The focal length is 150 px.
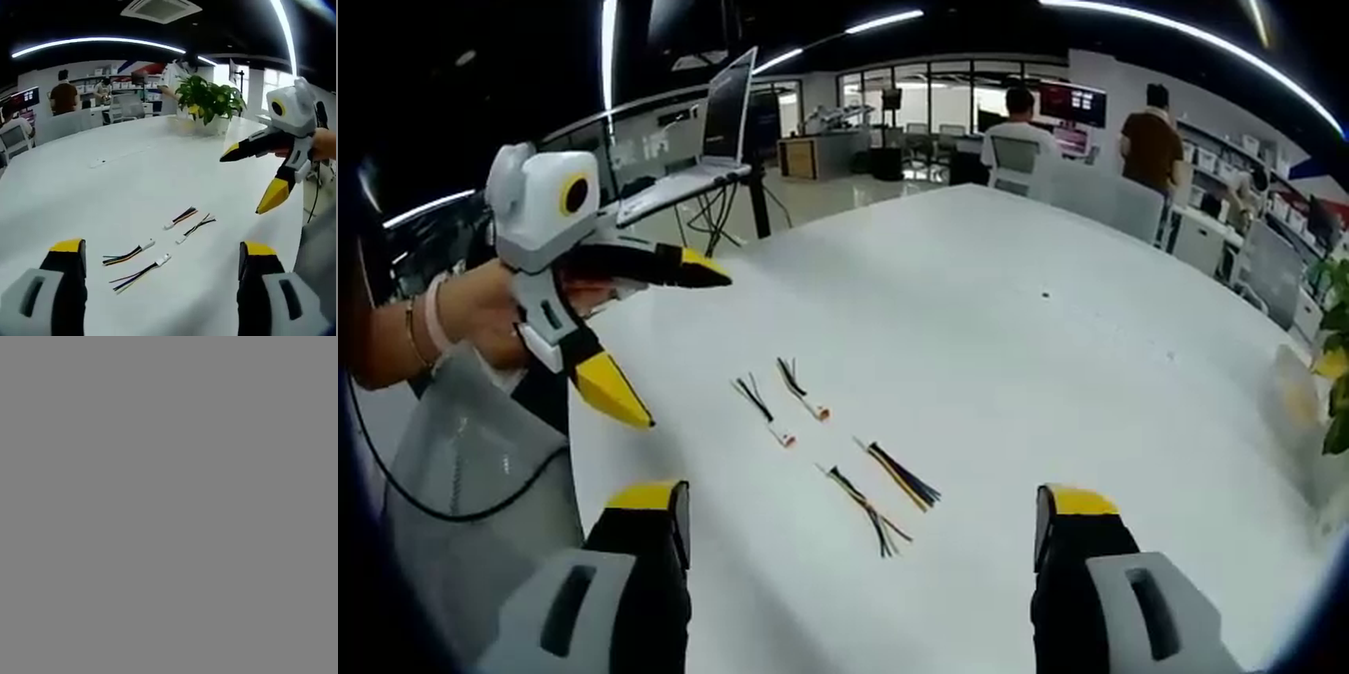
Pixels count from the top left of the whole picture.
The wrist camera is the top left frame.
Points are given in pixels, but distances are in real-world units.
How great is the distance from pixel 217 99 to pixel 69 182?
0.706 metres

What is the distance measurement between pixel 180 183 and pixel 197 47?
5653 mm

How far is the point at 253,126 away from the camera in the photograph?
122.0 centimetres

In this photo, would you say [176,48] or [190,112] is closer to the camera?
[190,112]

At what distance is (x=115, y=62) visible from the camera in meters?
4.022

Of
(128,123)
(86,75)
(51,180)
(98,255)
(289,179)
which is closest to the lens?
(289,179)

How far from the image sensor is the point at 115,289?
0.470 ft

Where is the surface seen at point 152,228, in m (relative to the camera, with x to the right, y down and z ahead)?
(-0.029, 0.109, 0.253)

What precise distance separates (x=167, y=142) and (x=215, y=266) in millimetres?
545

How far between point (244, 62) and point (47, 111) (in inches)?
256.22

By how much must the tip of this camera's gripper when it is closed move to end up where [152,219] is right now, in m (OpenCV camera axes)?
(-0.026, 0.044, 0.148)

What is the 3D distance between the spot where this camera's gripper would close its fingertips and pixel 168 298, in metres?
0.120

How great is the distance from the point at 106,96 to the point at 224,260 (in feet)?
15.452

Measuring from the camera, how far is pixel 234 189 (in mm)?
358

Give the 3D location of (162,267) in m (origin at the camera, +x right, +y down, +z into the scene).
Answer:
(-0.008, 0.147, 0.184)

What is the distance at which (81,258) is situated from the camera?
0.233ft

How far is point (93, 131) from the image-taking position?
0.846m

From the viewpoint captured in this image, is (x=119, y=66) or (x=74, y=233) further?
(x=119, y=66)

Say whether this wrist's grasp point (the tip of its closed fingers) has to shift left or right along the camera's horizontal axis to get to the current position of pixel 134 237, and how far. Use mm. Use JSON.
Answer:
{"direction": "left", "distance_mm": 53}

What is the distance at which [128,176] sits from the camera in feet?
1.316

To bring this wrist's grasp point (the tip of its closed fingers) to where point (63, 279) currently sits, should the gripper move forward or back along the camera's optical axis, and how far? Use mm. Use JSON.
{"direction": "back", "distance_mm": 79}

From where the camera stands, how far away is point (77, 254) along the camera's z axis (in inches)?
2.73

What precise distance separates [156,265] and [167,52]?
6172mm

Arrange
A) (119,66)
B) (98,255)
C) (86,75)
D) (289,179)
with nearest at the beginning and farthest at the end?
(289,179), (98,255), (86,75), (119,66)

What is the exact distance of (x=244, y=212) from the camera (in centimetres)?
28.5

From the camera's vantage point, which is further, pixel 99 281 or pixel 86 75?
pixel 86 75

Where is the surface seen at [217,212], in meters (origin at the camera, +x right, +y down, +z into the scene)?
(0.104, 0.092, 0.288)
